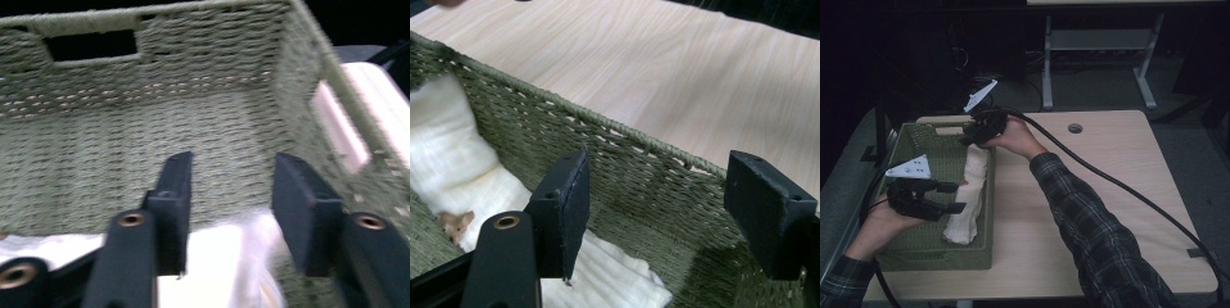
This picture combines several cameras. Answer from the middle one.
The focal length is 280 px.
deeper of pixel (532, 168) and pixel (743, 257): Pixel (532, 168).
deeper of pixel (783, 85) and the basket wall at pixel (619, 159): Pixel (783, 85).
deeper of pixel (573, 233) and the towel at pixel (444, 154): The towel at pixel (444, 154).
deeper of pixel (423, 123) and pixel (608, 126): Pixel (423, 123).
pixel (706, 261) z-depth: 24.6cm.
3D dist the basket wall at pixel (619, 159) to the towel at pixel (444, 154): 13.9cm.
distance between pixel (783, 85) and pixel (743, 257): 28.0cm.
